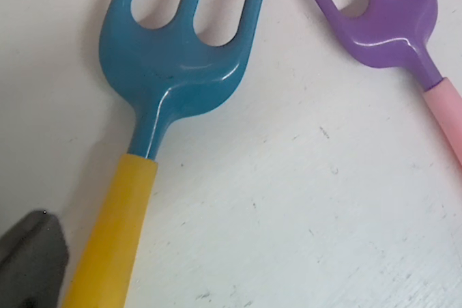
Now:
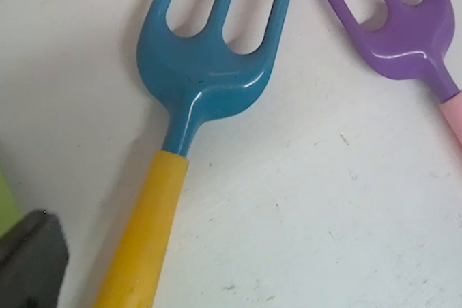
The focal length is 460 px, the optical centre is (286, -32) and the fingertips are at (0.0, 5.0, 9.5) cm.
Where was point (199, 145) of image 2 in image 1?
[169, 145]
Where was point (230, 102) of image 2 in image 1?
[202, 98]
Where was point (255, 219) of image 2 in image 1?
[231, 221]
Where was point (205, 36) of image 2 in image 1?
[174, 27]
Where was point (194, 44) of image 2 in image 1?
[163, 36]
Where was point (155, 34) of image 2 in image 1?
[119, 26]
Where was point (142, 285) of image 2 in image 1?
[108, 302]
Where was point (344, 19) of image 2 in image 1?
[323, 5]
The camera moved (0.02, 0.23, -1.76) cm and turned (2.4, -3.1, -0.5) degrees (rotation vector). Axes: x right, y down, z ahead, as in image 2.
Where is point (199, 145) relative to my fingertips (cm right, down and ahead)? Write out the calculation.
In image 1: (169, 145)
Lens distortion: small
Without the rotation = (169, 145) rotated by (-2.4, 3.1, 0.5) degrees = (192, 164)
Shift in y = 164 - 145 = 19 px
Pixels from centre = 164 - (-32) = 196 px
Depth = (focal length * move down - pixels from centre * move ahead) / shift = (460 * 0.23 - 196 * (-1.76)) / 19 = (105.8 - (-344.96)) / 19 = 450.76 / 19 = 23.7 cm
Right of the camera ~ -4.5 cm
Down from the camera ~ 8.5 cm
Offset = (right, down, depth) - fingertips = (-4.5, 8.5, 23.7) - (0.0, 5.0, 9.5) = (-4.5, 3.5, 14.2) cm
Between the fingers? no
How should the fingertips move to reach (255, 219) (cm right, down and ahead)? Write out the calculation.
In image 1: (231, 221)
Lens distortion: small
Without the rotation = (231, 221) rotated by (-2.4, 3.1, 0.5) degrees = (253, 245)
Shift in y = 245 - 219 = 26 px
Pixels from centre = 245 - (-32) = 277 px
Depth = (focal length * move down - pixels from centre * move ahead) / shift = (460 * 0.23 - 277 * (-1.76)) / 26 = (105.8 - (-487.52)) / 26 = 593.32 / 26 = 22.8 cm
Right of the camera ~ -1.5 cm
Down from the camera ~ 11.7 cm
Offset = (right, down, depth) - fingertips = (-1.5, 11.7, 22.8) - (0.0, 5.0, 9.5) = (-1.5, 6.7, 13.3) cm
Between the fingers? no
